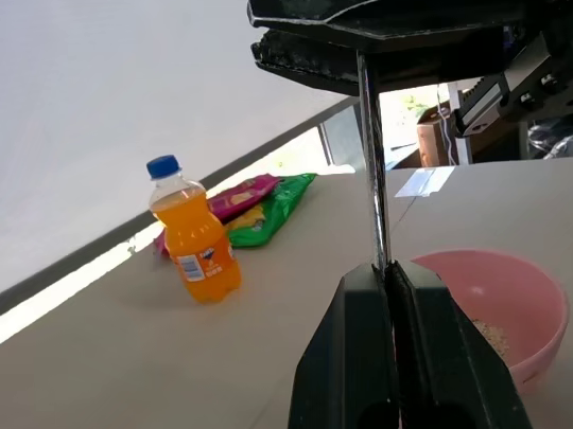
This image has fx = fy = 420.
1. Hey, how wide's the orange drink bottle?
~2.2 inches
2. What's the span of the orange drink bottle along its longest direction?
~6.4 inches
